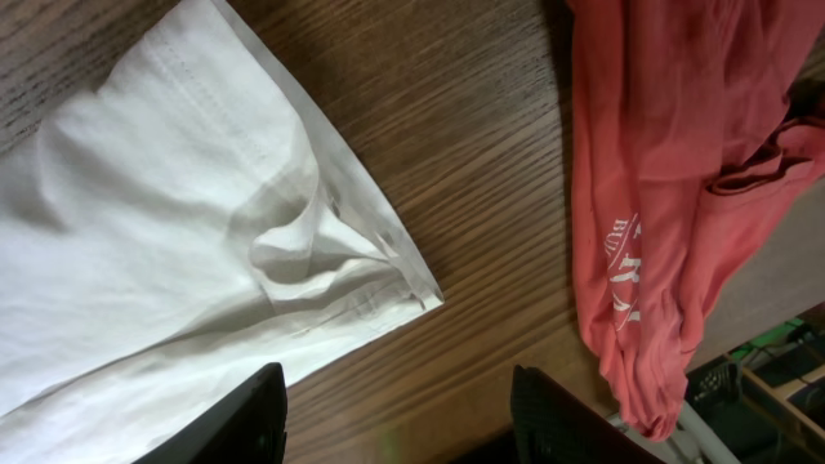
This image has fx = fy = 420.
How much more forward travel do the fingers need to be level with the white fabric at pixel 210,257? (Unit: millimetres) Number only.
86
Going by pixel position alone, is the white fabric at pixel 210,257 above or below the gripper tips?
above
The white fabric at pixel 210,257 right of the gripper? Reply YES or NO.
NO
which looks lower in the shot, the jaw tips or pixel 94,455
pixel 94,455
